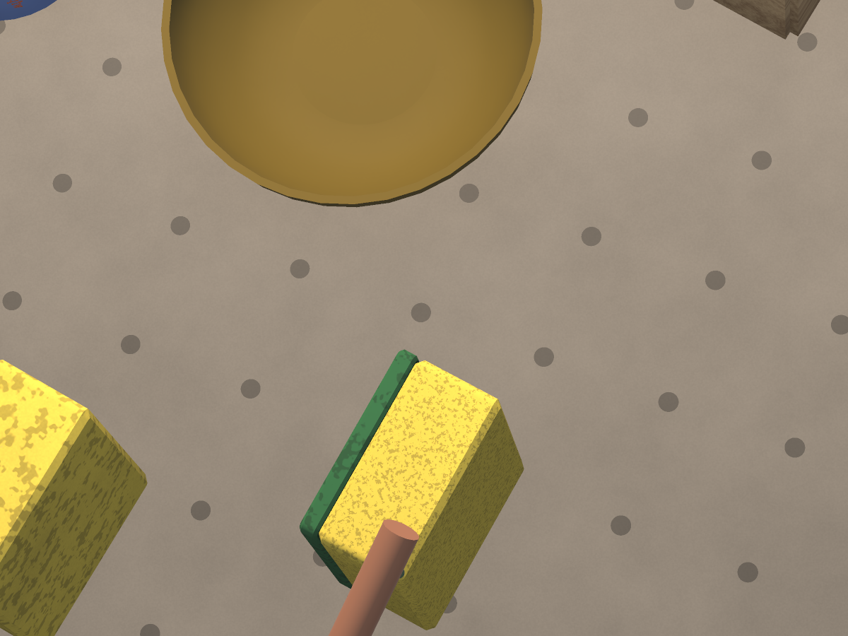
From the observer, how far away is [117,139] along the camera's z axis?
4.342ft

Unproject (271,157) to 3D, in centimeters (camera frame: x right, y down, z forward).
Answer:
(-5.7, -6.0, 129.7)

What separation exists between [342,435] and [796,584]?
17.6cm

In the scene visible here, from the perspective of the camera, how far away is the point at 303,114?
1.313m

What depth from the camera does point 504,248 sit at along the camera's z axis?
51.07 inches

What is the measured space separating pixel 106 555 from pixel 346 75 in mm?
203

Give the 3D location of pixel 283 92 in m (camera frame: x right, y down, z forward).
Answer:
(-0.053, -0.085, 1.316)

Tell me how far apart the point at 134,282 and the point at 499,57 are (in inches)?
6.35

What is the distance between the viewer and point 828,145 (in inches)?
50.94

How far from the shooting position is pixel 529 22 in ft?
4.206

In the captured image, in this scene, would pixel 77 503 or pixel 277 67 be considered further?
pixel 277 67

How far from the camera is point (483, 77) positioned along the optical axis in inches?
51.30

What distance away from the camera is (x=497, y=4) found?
130.3 cm

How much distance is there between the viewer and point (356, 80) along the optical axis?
131.5 centimetres

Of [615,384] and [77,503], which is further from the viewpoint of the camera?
[615,384]

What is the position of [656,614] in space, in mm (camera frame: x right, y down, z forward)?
(84, 107, 1258)

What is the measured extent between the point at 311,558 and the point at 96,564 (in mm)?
192

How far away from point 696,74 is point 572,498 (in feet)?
0.552

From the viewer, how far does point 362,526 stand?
3.316 feet

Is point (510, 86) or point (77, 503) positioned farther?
point (510, 86)

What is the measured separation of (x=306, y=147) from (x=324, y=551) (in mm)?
302
